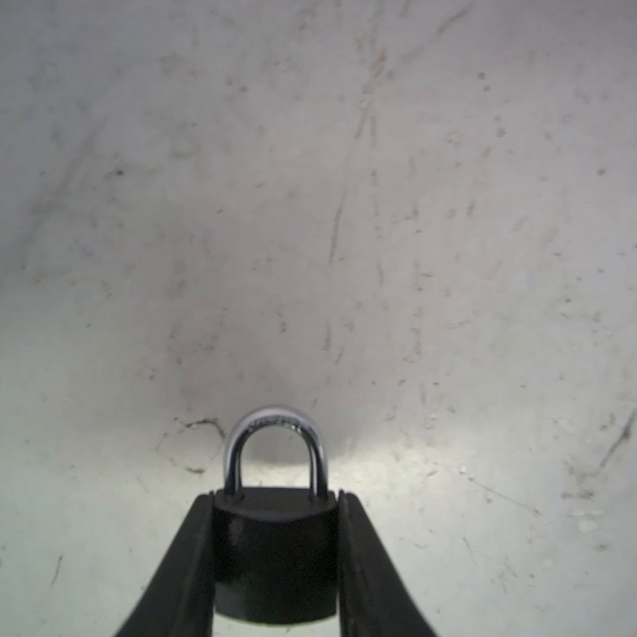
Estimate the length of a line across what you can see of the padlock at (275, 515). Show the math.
Physical size ≈ 2.9 cm
Edge pixels: (213, 515), (336, 515)
Apparent size = 336 - 213 = 123 px
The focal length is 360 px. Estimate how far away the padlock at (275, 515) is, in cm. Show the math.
Distance = focal length × physical size / apparent size = 360 × 2.9 / 123 = 8.5 cm
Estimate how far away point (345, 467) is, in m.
0.126
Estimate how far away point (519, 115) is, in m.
0.111
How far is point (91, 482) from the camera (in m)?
0.131
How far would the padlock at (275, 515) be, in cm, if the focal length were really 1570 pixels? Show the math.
Distance = focal length × physical size / apparent size = 1570 × 2.9 / 123 = 37.0 cm
